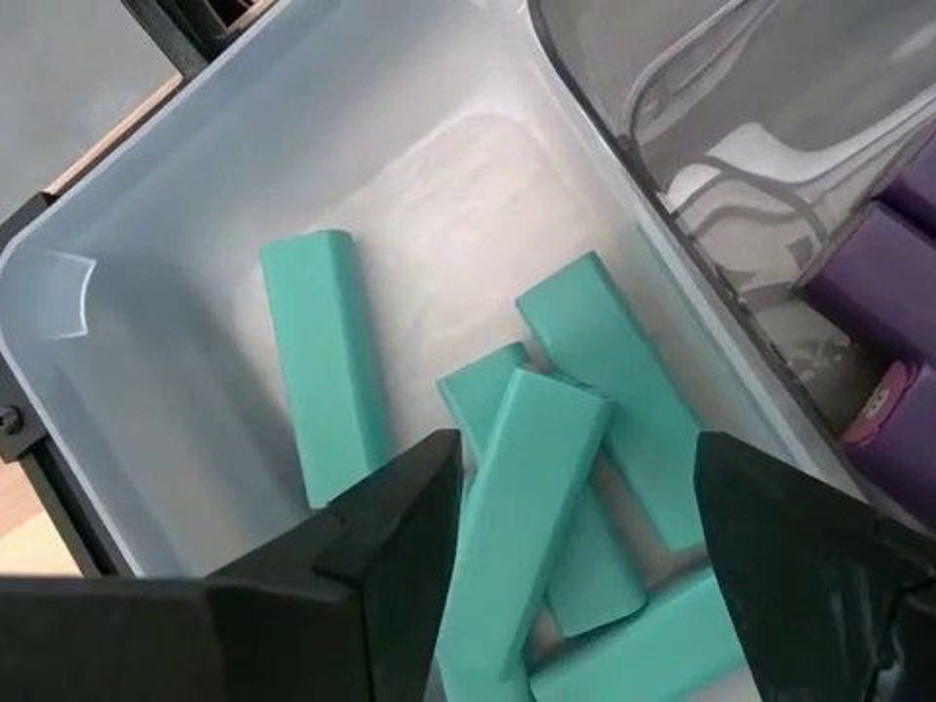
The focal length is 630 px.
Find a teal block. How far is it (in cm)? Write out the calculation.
Pixel: (314, 289)
Edges: (282, 376), (374, 358)
Span in pixels = √((374 − 282)² + (376 − 358)²) = 94 px
True span ≈ 2.7 cm
Distance = focal length × true span / span in pixels = 630 × 2.7 / 94 = 18.1 cm
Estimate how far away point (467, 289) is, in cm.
18.1
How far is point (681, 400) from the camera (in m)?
0.16
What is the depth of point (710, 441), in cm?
10.0
